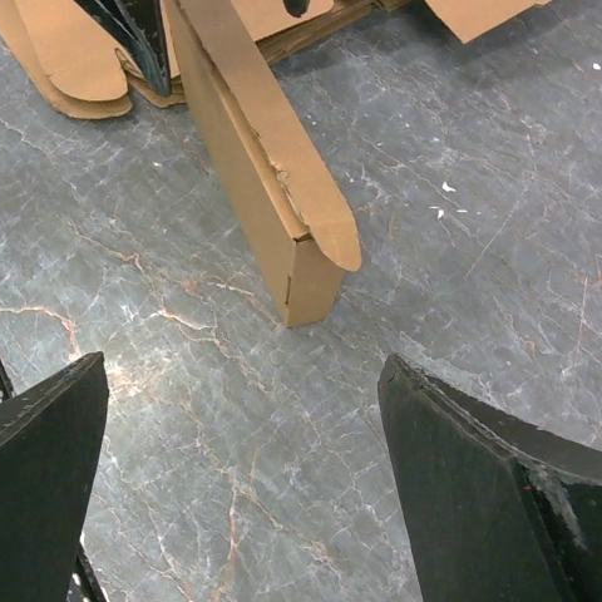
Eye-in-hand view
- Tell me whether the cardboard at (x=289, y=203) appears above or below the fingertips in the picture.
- above
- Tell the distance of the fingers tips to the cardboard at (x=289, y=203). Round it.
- 0.12 meters
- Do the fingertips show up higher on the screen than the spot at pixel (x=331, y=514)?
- yes
